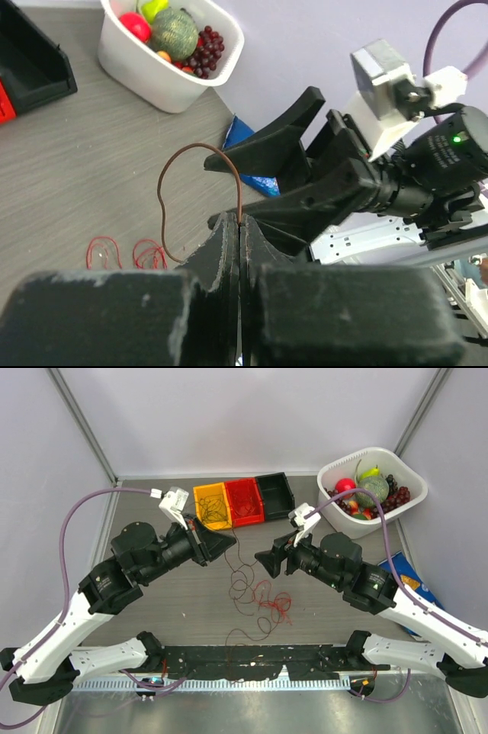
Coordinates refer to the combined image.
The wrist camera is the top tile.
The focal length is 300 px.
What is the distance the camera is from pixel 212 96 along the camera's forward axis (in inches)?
32.96

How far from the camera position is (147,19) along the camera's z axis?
28.94 inches

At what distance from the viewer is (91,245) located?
478 millimetres

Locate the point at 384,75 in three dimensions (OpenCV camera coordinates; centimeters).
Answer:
(8.7, -6.8, 18.6)

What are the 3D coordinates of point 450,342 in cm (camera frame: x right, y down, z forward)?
(2.0, 1.5, 2.9)

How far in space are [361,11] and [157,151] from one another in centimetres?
53.3

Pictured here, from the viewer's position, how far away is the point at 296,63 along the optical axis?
0.762 meters

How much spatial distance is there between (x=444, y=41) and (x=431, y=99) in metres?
0.537

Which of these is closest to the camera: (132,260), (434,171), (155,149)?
(434,171)

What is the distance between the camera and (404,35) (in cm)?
61.6

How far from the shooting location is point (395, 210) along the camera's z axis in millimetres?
273

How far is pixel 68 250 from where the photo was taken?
17.93 inches

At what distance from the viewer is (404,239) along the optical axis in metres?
0.514

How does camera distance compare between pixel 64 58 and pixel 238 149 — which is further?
pixel 64 58

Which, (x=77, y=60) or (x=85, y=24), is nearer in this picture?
(x=77, y=60)

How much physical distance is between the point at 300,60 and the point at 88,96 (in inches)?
19.70

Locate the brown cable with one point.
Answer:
(199,144)

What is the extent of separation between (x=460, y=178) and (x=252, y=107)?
70.3cm
